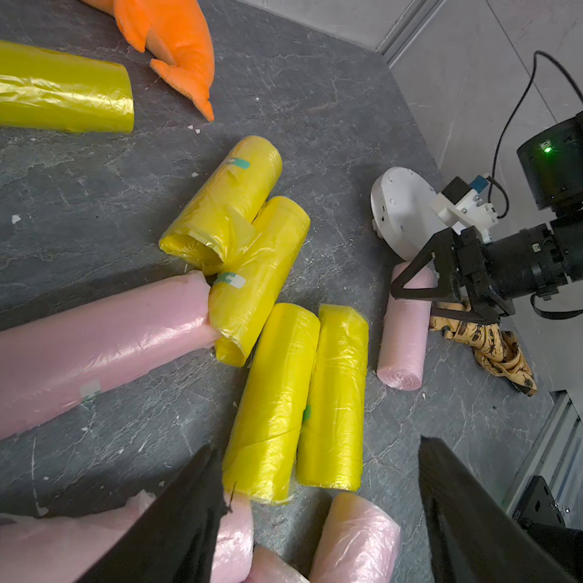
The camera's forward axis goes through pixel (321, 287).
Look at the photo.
Output the position of the pale pink roll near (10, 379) minus the position of the fingertips, along camera axes x right, y down, z forward, in metres. -> (-0.154, -0.004, 0.065)
How far is the orange plush from the closed-fingertip point along each camera axis (x right, y down, z forward)? Report x, y, z in metres, measured from the fingertips. -> (-0.148, -0.270, 0.206)
